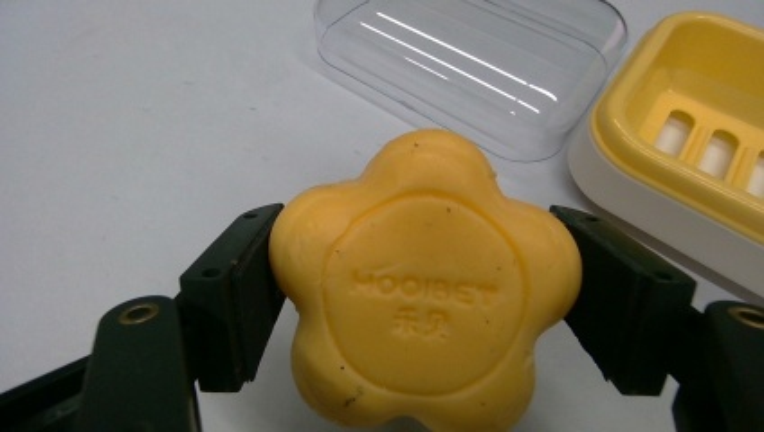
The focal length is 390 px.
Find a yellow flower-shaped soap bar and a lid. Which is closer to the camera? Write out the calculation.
Yellow flower-shaped soap bar: pixel (427, 267), depth ~ 6.5 cm
Lid: pixel (487, 67), depth ~ 18.9 cm
Compare the depths: 6.5 < 18.9
Closer to the camera: yellow flower-shaped soap bar
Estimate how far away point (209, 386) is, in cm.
6.9
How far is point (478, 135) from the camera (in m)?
0.167
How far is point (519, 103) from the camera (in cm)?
17.7
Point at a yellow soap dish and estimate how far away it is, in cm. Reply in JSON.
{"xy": [667, 164], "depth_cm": 11.6}
